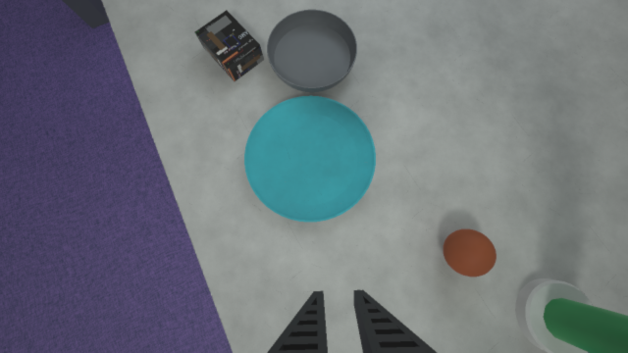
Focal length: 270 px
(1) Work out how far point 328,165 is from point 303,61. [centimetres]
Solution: 18 centimetres
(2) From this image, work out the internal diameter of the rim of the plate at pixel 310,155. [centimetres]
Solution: 18 centimetres
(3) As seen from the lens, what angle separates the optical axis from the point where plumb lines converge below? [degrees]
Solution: 13°
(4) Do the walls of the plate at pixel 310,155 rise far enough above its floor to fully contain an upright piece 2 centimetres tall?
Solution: No
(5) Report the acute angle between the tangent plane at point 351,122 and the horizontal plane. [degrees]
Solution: 25°
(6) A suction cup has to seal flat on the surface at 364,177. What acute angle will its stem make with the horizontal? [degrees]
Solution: 64°
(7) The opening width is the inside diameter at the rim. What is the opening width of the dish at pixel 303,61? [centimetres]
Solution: 13 centimetres
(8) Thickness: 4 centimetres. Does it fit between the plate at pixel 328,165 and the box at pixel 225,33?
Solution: Yes
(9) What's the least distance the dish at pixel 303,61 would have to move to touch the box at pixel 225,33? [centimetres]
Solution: 1 centimetre
